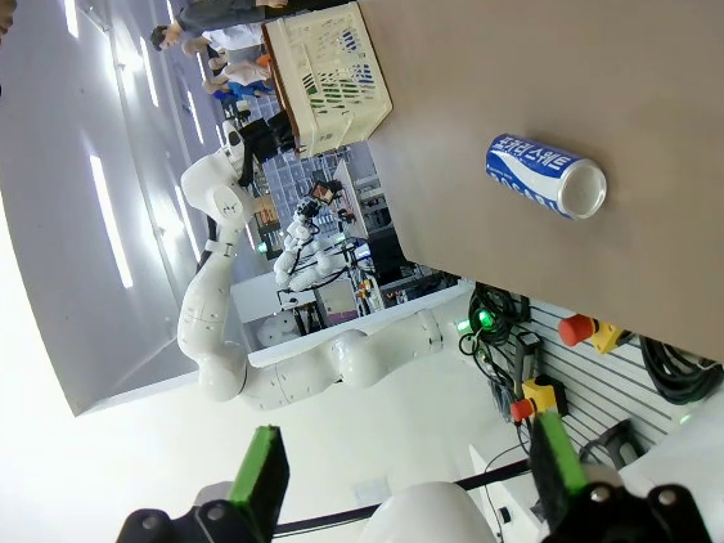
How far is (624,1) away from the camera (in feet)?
0.825

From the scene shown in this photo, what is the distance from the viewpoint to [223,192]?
3.092 feet

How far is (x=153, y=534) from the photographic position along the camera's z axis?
0.081 meters

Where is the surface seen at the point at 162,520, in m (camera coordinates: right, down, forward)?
(-0.044, 0.054, 0.086)

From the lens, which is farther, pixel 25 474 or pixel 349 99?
pixel 25 474

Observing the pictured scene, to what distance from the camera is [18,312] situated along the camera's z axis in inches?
65.75

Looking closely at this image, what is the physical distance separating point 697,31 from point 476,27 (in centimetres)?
31.8

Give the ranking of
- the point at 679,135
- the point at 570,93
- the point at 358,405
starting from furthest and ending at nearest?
1. the point at 358,405
2. the point at 570,93
3. the point at 679,135

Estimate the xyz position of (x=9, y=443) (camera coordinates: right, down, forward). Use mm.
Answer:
(-1653, 790, 1640)

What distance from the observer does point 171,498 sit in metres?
1.592

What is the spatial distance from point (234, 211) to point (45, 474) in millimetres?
1686

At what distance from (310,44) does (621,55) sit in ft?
2.180

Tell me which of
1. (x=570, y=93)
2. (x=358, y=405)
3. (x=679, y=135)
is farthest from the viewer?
(x=358, y=405)

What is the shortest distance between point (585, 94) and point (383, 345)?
75.0 centimetres

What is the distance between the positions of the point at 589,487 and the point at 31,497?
2.440 m

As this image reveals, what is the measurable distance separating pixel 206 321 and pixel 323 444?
814 mm

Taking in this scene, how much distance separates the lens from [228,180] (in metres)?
0.950

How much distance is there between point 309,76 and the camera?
822 millimetres

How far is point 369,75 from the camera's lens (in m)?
0.834

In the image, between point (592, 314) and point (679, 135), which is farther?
point (592, 314)

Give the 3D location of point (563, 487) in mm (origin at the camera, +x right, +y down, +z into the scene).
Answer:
(47, 49, 93)

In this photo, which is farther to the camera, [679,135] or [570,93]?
[570,93]

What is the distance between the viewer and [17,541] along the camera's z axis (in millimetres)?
1613
